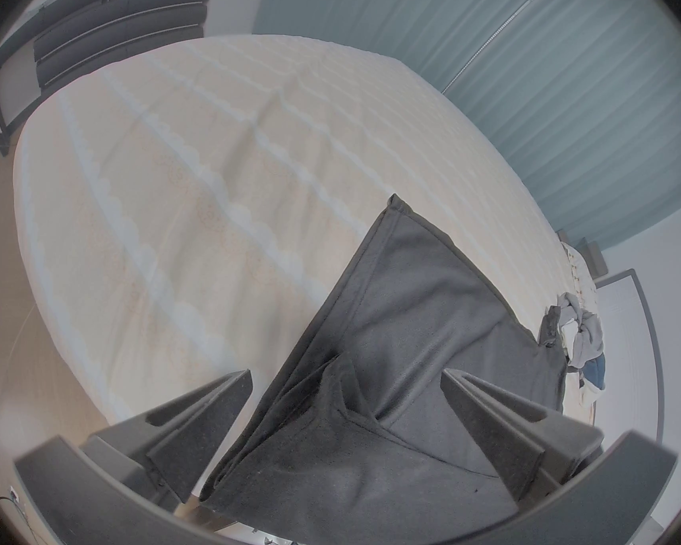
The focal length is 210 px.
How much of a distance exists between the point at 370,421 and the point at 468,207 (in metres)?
0.35

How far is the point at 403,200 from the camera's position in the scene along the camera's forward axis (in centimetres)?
23.6

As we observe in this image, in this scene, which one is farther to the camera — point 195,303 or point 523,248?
point 523,248

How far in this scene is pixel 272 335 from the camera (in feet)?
0.41

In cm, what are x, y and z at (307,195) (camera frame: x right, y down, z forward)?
(-3.0, -6.9, 17.7)

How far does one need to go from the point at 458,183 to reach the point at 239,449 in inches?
18.06

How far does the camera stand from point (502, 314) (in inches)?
9.45

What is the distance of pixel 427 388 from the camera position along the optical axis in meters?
0.15

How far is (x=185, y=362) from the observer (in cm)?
9.7

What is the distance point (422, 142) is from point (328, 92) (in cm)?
19.1

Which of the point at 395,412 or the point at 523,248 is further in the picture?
the point at 523,248

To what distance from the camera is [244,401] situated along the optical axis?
0.09 m

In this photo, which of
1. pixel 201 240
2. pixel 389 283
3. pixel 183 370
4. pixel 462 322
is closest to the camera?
pixel 183 370

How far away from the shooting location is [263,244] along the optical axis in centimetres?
14.4

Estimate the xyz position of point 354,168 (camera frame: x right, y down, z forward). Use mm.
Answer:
(16, -119, 220)

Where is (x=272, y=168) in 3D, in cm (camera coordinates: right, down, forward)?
(-6.2, -9.5, 17.2)

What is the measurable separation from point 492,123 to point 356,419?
1629mm

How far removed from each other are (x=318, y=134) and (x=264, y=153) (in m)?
0.08

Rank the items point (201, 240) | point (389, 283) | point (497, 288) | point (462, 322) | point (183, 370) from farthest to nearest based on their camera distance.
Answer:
point (497, 288), point (462, 322), point (389, 283), point (201, 240), point (183, 370)

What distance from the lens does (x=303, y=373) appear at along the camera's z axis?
12.0cm

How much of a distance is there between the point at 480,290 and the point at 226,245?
0.28 meters

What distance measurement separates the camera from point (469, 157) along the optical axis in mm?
452

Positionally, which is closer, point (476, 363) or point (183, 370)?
point (183, 370)
